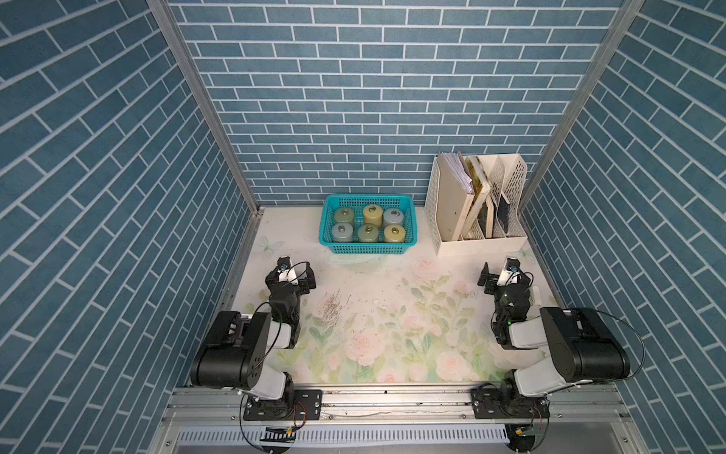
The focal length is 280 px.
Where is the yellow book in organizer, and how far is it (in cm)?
(477, 187), 94.3 cm
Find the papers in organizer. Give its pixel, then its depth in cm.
(454, 162), 96.3 cm
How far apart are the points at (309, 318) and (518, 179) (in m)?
0.916
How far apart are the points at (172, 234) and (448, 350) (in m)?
0.864
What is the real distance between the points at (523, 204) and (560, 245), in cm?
28.4
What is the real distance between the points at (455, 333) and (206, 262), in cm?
84.2
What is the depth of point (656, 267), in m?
0.661
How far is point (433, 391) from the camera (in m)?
0.788
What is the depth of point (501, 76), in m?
0.852
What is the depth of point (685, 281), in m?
0.602
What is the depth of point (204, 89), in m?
0.871
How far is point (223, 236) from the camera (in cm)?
102.9
